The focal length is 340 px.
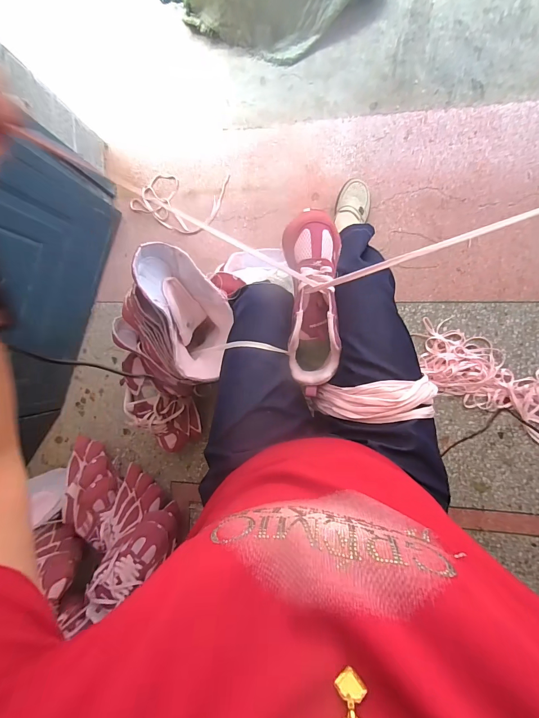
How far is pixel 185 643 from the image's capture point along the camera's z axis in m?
0.17

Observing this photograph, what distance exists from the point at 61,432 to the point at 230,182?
3.143 feet

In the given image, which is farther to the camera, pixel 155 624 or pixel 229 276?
pixel 229 276

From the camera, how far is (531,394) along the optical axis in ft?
2.80

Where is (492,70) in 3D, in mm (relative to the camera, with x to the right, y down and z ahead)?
(640, -829, 965)

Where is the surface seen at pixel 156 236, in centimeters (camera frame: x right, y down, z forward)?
(-35.0, -38.2, 104.5)

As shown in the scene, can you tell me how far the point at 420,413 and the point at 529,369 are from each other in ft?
1.96

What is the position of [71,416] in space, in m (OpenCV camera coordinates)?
(-0.638, 0.186, 1.085)

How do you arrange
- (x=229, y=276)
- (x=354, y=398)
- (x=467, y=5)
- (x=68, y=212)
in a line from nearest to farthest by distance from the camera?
(x=354, y=398) < (x=229, y=276) < (x=68, y=212) < (x=467, y=5)

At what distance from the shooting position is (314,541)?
21.7 centimetres

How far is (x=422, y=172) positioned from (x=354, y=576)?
1038 millimetres

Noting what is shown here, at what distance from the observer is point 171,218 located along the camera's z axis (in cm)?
103.1

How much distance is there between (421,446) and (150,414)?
2.024 feet

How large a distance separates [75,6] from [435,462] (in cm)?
169.4

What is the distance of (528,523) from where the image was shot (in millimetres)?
883

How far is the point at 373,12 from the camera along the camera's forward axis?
1.04 m

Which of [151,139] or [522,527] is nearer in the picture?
[522,527]

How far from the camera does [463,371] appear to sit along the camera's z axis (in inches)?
33.96

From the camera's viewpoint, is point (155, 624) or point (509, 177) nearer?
point (155, 624)

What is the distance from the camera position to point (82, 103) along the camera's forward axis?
108.7cm

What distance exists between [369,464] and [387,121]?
1.00 meters

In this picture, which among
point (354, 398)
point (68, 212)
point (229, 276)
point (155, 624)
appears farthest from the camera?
point (68, 212)

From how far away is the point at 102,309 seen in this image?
106.8 centimetres
